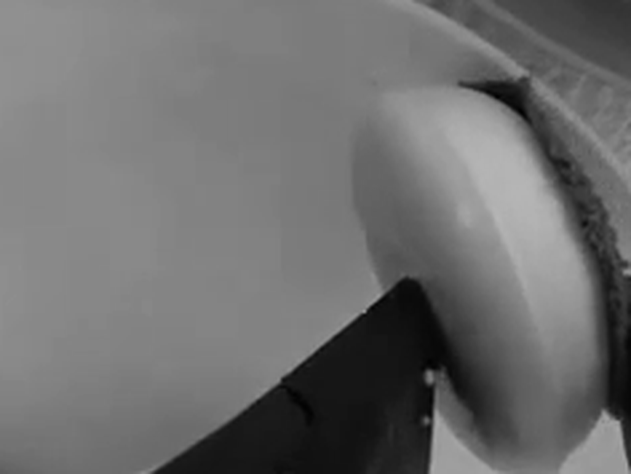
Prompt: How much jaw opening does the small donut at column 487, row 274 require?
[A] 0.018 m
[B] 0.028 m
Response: A

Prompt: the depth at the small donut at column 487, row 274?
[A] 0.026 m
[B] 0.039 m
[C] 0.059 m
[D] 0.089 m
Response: D

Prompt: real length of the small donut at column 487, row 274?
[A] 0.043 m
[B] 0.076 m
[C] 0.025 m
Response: A

